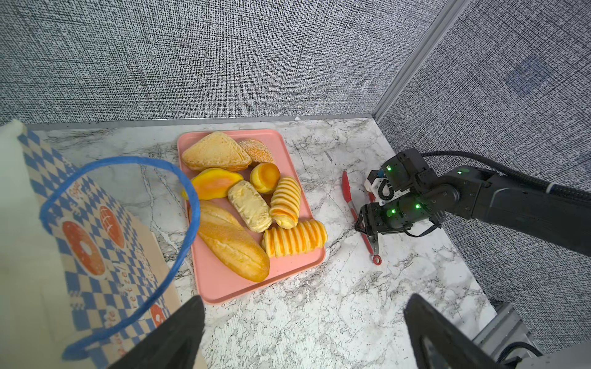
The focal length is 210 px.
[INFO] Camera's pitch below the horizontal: 54 deg
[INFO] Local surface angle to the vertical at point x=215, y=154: 76 deg
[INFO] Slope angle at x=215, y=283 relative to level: 1 deg
